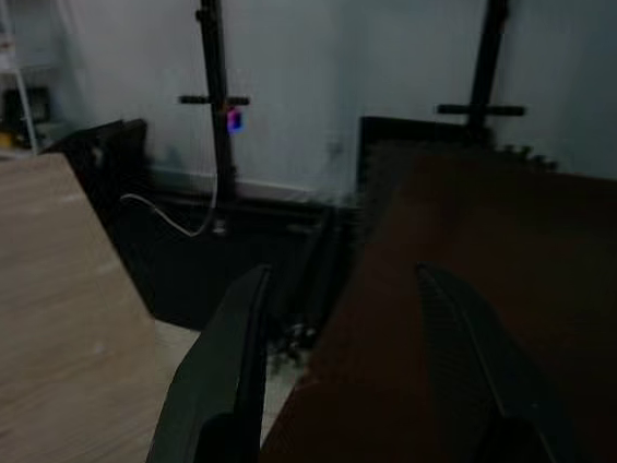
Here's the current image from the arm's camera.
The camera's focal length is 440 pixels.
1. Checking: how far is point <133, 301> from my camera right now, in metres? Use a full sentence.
Point <133, 301> is at a depth of 0.378 m.
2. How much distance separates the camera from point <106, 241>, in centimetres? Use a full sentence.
The camera sees point <106, 241> at a depth of 46.7 cm.
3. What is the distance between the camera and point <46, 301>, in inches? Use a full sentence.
The range from the camera to point <46, 301> is 14.7 in.
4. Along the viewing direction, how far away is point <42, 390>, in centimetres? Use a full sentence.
Point <42, 390> appears at a camera distance of 28.9 cm.
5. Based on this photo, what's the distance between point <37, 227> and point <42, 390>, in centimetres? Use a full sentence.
A string stretched from point <37, 227> to point <42, 390> would measure 26.6 cm.
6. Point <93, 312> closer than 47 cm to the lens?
yes
